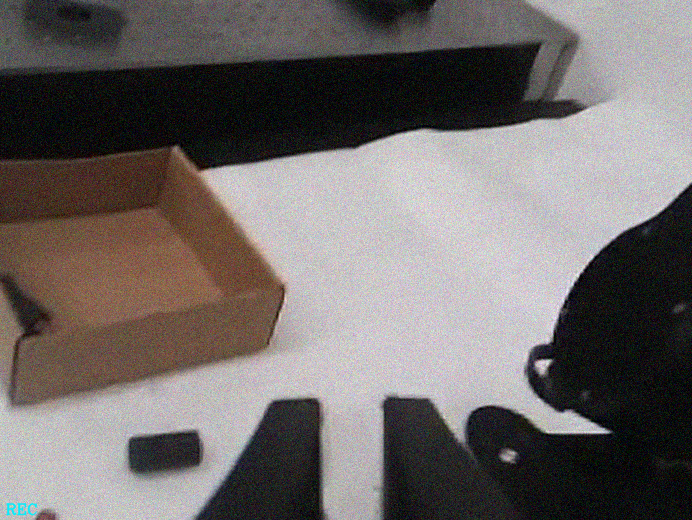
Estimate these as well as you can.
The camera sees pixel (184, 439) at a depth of 45.2 cm.
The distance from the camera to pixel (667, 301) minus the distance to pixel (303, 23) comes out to -58.2 cm.
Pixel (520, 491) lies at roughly 24.0 cm from the camera.
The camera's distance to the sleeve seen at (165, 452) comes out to 44.4 cm.
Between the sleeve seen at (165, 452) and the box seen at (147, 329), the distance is 6.5 cm.
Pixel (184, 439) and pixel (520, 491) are 24.7 cm apart.
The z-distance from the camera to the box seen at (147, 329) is 47.1 cm.
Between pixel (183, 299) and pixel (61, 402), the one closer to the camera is pixel (61, 402).
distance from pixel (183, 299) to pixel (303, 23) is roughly 36.4 cm
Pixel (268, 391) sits 51.5 cm from the camera.
